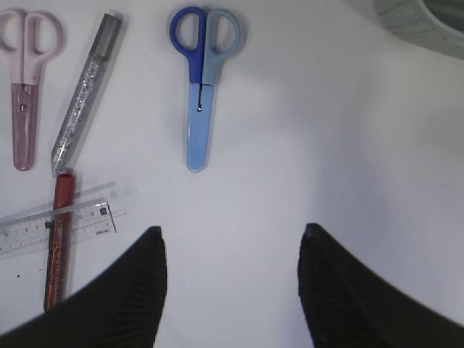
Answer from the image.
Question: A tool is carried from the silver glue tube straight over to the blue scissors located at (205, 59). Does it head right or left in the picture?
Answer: Right

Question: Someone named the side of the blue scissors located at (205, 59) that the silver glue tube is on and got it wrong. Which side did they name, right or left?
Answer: Right

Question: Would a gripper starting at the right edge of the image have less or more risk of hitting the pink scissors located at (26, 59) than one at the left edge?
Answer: Less

